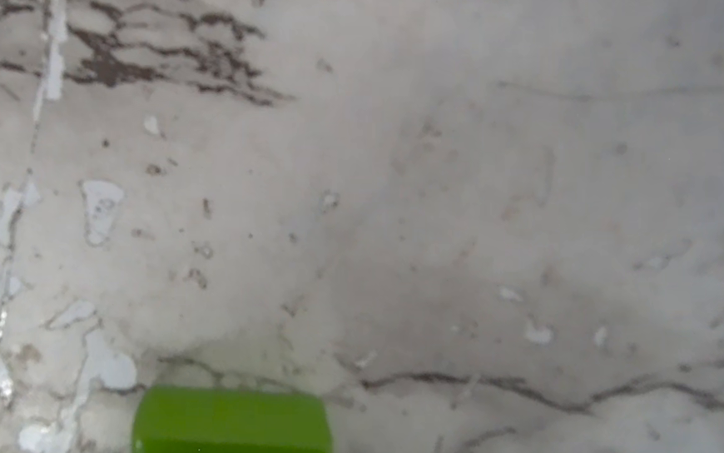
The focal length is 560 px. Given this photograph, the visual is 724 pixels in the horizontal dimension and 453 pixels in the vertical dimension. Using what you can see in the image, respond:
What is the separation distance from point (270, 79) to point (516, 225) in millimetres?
44

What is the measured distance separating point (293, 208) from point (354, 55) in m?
0.02

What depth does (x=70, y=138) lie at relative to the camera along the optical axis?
0.08 m

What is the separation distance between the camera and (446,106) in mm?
91

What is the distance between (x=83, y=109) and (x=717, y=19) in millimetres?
94

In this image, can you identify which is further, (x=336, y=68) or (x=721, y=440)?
(x=721, y=440)

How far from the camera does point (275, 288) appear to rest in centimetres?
9.1

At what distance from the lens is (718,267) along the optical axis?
105 millimetres

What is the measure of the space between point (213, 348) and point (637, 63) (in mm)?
76

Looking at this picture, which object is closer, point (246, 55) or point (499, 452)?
point (246, 55)

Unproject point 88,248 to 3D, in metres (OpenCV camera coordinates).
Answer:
(-0.044, 0.003, 0.083)

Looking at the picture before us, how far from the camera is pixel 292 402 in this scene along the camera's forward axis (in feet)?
0.30

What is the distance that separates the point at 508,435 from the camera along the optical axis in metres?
0.10

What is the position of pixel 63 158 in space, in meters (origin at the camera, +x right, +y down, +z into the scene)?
(-0.047, -0.010, 0.080)

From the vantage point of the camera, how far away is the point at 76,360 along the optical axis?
0.282 ft

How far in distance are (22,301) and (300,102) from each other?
2.15 inches

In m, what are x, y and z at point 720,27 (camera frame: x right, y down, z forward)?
(0.050, -0.027, 0.097)

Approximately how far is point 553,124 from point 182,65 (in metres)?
0.06

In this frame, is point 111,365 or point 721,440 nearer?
point 111,365

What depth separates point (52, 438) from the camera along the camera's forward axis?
8.8 centimetres

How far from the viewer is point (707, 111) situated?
0.326 feet
